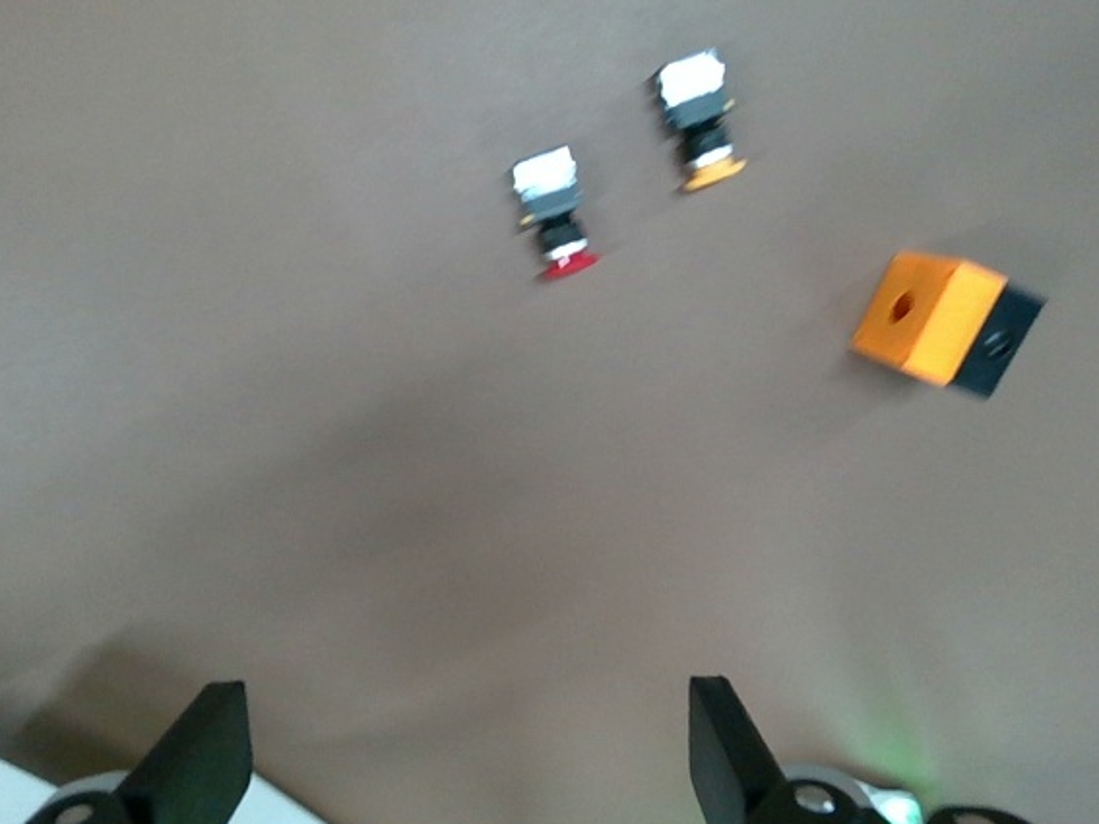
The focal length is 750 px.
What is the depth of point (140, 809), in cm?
11.7
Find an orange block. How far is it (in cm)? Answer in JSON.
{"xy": [933, 301], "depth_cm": 46.8}
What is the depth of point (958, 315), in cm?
46.3
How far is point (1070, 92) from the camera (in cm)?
49.7
